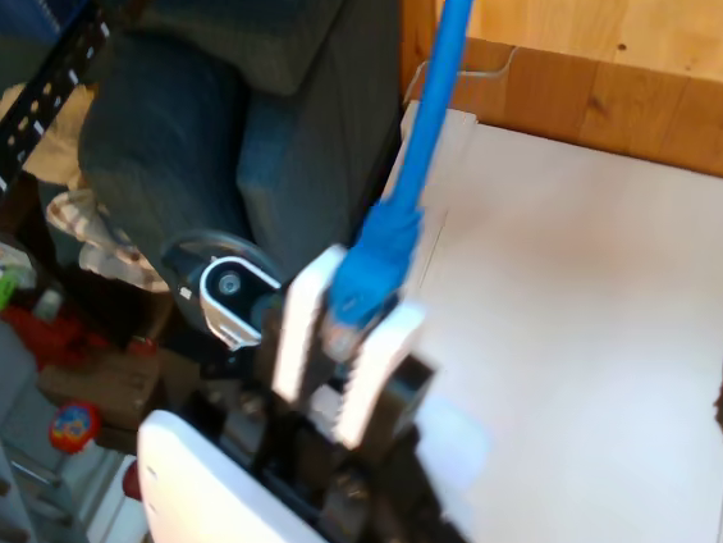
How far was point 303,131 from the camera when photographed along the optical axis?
4.228 ft

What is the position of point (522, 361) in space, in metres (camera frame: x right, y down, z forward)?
(0.345, 0.193, 1.666)

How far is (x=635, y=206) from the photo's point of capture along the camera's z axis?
1.948m

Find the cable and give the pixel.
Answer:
[434,103]

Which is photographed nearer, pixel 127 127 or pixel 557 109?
pixel 127 127

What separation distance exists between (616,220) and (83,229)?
48.93 inches

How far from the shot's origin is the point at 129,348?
3.461 metres

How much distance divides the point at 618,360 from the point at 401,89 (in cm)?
84.9

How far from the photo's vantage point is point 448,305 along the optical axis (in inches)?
68.58

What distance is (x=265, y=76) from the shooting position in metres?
1.179

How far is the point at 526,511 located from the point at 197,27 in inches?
41.02

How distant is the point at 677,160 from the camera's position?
2.040m

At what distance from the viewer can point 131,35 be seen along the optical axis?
1.125m

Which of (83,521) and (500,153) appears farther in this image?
(83,521)

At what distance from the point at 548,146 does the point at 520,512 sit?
97.8 cm

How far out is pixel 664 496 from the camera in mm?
1513

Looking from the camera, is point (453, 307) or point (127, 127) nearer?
point (127, 127)

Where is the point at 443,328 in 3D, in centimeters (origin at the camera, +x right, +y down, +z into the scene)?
(18.0, 12.5, 171.0)
